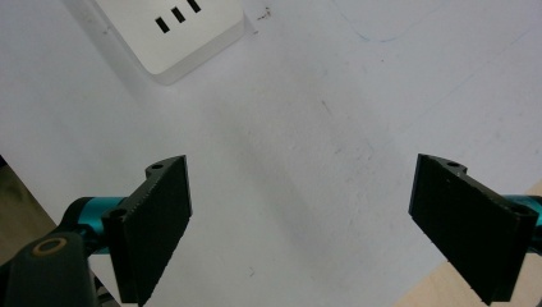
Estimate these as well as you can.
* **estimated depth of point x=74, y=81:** 9 in
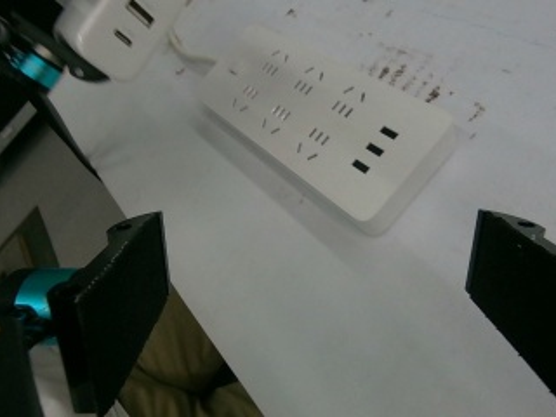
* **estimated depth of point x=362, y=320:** 9 in
